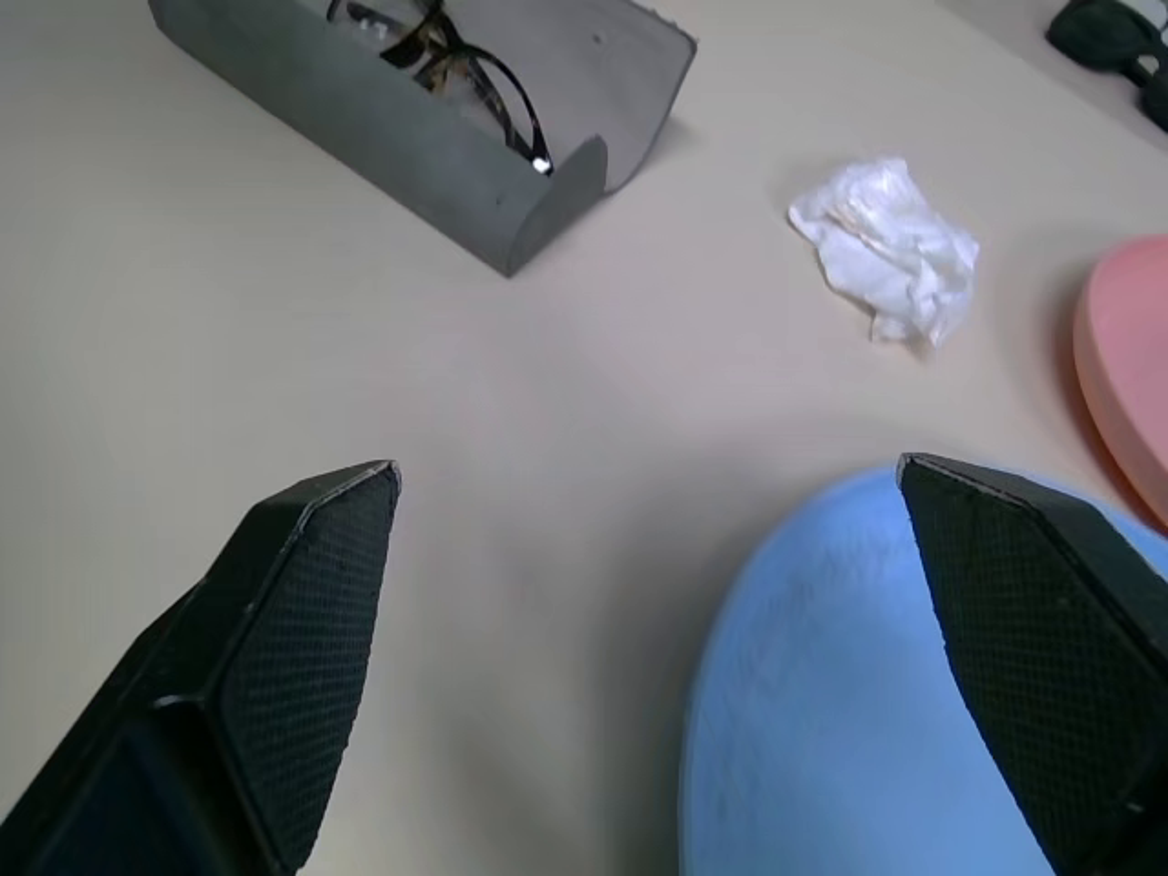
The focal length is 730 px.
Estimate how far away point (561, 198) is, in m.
0.233
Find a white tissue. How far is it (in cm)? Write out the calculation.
Location: (895, 256)
Edges: (835, 178), (954, 328)
Size in pixels = √((954 - 835)² + (328 - 178)²) = 191 px
Physical size ≈ 7.5 cm
Distance from the camera = focal length · physical size / size in pixels = 730 · 7.5 / 191 = 28.7 cm
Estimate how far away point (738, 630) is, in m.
0.160
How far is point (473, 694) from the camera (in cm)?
15.7
